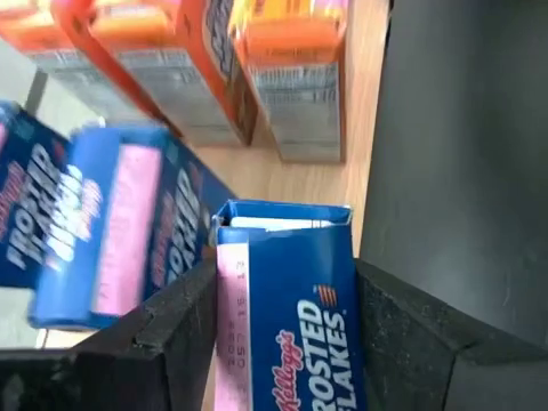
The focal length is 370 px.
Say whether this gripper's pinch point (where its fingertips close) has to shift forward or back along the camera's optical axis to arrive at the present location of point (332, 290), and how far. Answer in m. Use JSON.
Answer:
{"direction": "back", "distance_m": 0.020}

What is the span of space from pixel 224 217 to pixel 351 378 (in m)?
0.051

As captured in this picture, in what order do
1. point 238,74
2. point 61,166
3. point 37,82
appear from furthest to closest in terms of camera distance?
1. point 37,82
2. point 238,74
3. point 61,166

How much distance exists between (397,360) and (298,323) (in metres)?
0.023

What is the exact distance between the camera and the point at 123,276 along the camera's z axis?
11.1 centimetres

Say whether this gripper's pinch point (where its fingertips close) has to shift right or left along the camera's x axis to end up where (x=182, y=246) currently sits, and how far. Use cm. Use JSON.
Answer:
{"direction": "left", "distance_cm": 3.8}

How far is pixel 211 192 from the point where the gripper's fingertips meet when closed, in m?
0.067

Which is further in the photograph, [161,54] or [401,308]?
[161,54]

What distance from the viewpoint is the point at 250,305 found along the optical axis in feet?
0.291

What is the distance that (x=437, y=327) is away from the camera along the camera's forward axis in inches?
2.63

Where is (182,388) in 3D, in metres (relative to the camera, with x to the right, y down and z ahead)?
(-0.017, 0.034, 0.067)

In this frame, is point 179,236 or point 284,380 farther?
point 179,236

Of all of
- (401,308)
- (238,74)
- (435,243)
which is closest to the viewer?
(401,308)

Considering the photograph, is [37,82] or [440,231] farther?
[37,82]

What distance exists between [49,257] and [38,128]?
0.072 meters

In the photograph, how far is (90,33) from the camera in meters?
0.148

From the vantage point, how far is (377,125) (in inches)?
11.35

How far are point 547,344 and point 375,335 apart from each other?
20.8 centimetres

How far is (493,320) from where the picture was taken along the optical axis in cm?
23.9

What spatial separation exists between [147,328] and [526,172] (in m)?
0.278

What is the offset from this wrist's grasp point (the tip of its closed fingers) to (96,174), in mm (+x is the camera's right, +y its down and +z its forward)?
(-62, -30, 9)

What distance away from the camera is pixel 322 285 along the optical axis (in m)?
0.089

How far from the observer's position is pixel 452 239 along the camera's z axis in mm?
256

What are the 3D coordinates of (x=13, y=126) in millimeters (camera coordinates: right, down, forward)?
(-106, -32, 143)

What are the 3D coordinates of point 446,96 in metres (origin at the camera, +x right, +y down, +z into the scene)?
(0.128, -0.081, 0.284)

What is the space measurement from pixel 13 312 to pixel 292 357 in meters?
1.518

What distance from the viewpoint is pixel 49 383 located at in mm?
34
